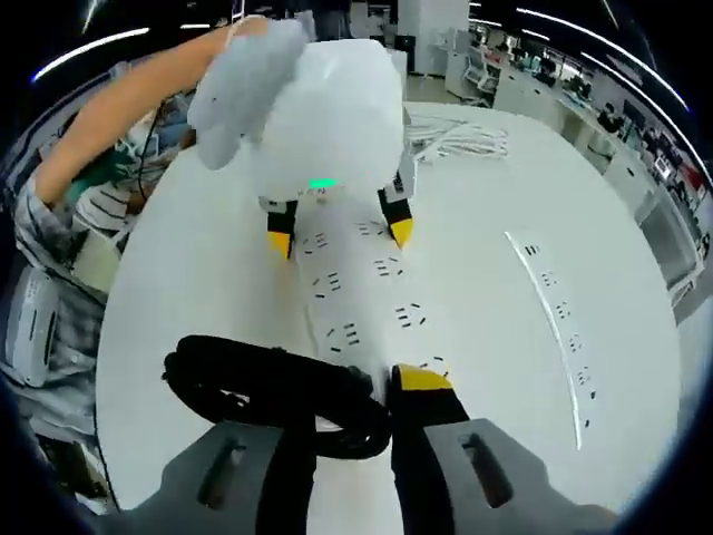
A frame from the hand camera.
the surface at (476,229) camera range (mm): 249
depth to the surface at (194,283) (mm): 224
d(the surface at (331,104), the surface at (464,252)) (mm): 218
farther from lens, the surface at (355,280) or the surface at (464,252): surface at (464,252)
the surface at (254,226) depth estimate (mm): 264
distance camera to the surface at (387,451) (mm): 137
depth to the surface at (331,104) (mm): 55
